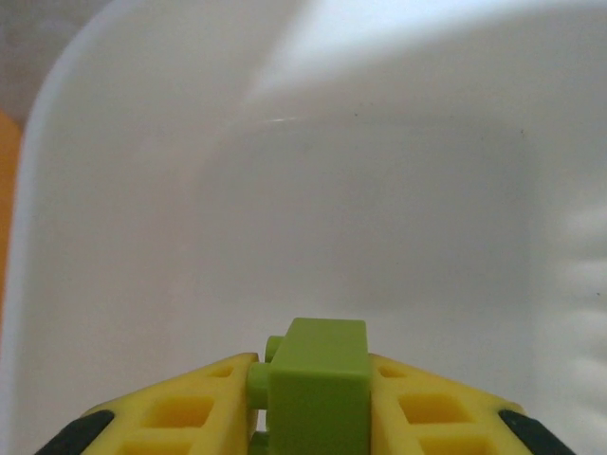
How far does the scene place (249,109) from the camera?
135 millimetres

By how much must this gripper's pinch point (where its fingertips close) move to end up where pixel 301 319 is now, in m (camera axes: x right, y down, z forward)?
(-0.001, -0.012, 0.005)

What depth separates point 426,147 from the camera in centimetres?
13.3

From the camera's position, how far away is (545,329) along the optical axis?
0.402 ft

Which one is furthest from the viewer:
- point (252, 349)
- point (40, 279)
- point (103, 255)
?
point (252, 349)

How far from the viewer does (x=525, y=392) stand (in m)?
0.123

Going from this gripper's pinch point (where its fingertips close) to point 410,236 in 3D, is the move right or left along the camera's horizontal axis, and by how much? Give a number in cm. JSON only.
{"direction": "right", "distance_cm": 3.7}

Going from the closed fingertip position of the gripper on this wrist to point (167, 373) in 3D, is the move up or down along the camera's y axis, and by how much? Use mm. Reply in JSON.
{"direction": "down", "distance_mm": 18}

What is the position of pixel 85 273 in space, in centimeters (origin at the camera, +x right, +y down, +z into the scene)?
(-6.2, 1.2, 10.6)

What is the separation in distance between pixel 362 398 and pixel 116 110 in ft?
0.318

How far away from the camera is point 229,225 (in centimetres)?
14.4

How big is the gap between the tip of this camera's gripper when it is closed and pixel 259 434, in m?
0.018

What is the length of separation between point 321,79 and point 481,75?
0.049 metres

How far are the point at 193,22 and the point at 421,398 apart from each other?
9.8 cm

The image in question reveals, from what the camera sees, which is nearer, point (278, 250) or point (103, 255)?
point (103, 255)

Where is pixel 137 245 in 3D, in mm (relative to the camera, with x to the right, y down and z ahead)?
(-57, 5, 127)

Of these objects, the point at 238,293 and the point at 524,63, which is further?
the point at 238,293

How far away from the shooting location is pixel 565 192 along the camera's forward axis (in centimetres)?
12.0

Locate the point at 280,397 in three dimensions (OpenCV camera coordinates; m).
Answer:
(-0.004, 0.032, 0.071)

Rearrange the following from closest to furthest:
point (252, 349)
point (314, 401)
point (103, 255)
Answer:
point (314, 401), point (103, 255), point (252, 349)

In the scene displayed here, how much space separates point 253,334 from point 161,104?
8.5 centimetres

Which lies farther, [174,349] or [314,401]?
[174,349]

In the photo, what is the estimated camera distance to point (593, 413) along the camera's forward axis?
111 mm

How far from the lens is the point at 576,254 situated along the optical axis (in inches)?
4.62

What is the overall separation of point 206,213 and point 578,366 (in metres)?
0.137

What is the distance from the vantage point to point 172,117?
0.403ft

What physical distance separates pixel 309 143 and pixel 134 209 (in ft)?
0.218
